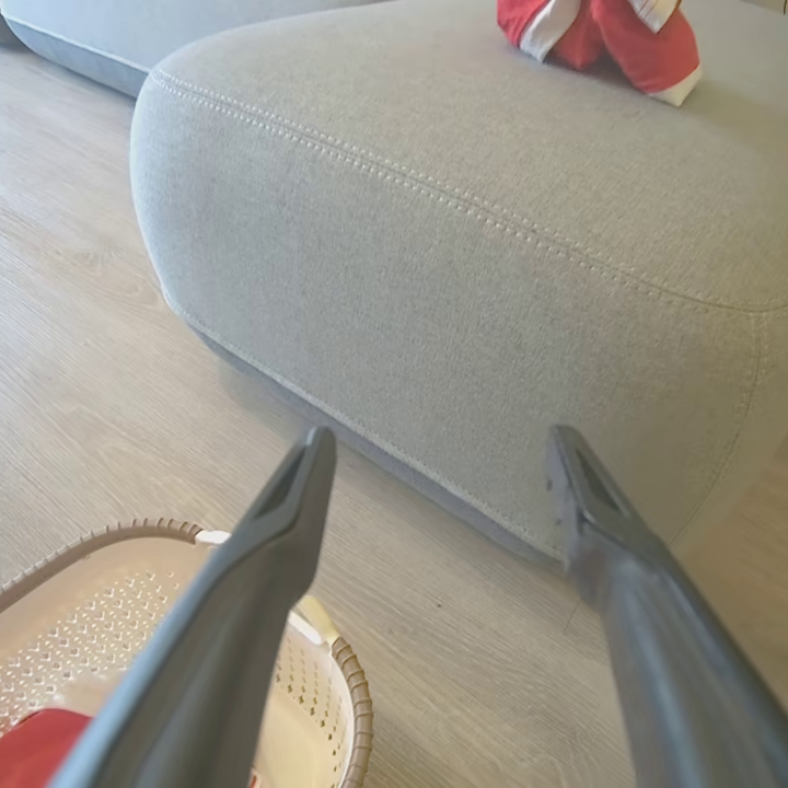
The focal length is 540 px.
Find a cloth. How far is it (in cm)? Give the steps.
Pixel: (574, 31)
Opposite edges: (526, 53), (697, 53)
Apparent size = 697 − 526 = 171 px
True size ≈ 12.3 cm
Distance from the camera = focal length × true size ÷ apparent size = 540 × 12.3 ÷ 171 = 38.8 cm
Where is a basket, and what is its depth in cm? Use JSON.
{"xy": [62, 625], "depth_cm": 33.9}
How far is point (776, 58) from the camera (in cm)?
56.6
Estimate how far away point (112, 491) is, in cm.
52.3
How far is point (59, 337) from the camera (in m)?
0.66
